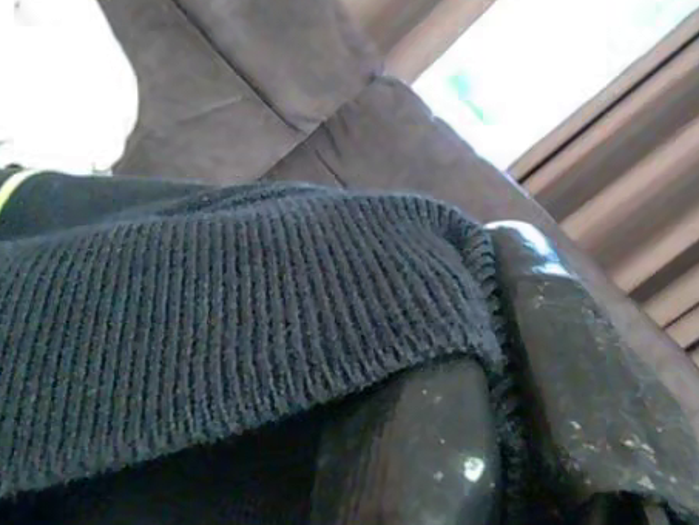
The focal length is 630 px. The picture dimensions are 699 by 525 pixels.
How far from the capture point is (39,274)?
8.0 cm

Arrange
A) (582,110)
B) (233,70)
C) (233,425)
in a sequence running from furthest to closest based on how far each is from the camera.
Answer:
1. (582,110)
2. (233,70)
3. (233,425)

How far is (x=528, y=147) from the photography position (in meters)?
1.146

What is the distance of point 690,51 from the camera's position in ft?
3.473

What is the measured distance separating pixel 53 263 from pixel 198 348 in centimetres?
2.6

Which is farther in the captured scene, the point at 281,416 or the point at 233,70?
the point at 233,70

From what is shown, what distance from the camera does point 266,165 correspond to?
951mm

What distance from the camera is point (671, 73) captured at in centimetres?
106.7

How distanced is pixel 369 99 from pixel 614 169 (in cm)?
48.6

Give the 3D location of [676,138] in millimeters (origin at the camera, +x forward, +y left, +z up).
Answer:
(1082, -579, 220)

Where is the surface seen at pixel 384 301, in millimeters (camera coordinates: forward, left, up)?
(68, -4, -4)

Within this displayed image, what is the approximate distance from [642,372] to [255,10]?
96.8cm

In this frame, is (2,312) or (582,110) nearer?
(2,312)

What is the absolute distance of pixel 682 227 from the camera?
1110 mm

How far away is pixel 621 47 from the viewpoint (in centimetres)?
109.4

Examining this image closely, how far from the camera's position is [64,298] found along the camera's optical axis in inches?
3.03

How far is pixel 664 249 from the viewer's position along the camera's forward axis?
1.123m

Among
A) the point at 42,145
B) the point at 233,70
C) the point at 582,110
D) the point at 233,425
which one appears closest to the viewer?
the point at 233,425

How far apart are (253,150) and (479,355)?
0.913 metres

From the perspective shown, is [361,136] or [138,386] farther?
[361,136]

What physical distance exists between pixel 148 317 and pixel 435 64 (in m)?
1.127

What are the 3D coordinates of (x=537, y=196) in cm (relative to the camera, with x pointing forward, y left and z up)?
(117.4, -35.7, 12.5)

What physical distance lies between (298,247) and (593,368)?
3.6 centimetres
